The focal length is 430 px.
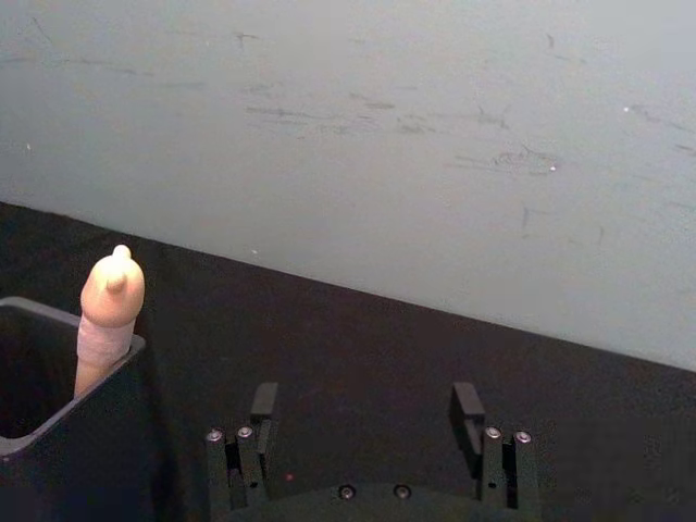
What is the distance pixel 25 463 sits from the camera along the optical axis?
110 mm

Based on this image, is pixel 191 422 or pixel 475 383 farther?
pixel 475 383

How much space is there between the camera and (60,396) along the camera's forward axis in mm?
174

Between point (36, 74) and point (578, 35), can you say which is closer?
point (578, 35)

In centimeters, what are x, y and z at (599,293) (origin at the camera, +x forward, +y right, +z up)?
(38.2, 22.9, -2.9)

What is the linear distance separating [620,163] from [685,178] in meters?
0.05

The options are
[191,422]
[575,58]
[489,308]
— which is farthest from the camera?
[489,308]

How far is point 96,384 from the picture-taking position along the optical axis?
134 mm

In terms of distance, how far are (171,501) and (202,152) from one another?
0.31 metres

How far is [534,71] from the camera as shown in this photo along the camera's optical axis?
32.3cm

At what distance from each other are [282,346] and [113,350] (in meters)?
0.22

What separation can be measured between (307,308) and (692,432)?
31.7 cm

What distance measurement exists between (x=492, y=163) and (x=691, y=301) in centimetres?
20.9

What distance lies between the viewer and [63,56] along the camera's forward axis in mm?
427

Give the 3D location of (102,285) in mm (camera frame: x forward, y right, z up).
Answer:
(134, -76, -8)

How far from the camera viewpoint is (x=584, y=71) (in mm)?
314

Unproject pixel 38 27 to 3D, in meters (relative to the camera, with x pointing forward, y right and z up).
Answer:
(0.421, -0.304, 0.232)

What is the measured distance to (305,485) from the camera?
260 mm

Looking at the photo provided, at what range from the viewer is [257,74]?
0.38 metres

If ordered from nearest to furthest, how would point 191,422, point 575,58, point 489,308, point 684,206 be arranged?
point 191,422, point 575,58, point 684,206, point 489,308

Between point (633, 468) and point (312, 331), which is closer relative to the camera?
point (633, 468)

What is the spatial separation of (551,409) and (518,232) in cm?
14.9

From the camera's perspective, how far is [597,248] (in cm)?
36.6
